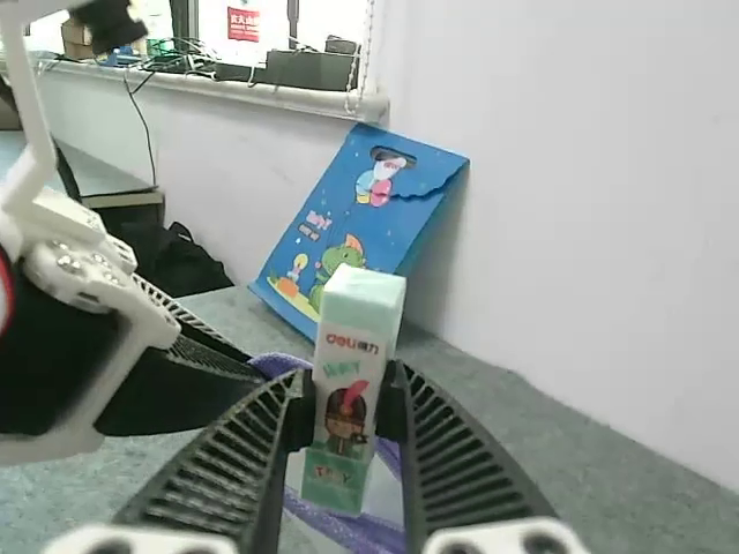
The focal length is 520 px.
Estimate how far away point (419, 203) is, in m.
0.550
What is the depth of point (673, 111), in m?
0.413
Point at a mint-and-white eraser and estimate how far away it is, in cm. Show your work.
Pixel: (351, 380)
Edges: (314, 383), (377, 395)
Apparent span = √((377 - 314)² + (395 - 383)²) = 64 px
True span ≈ 1.5 cm
Depth = focal length · true span / apparent span = 520 · 1.5 / 64 = 12.2 cm
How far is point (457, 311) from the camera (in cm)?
59.2
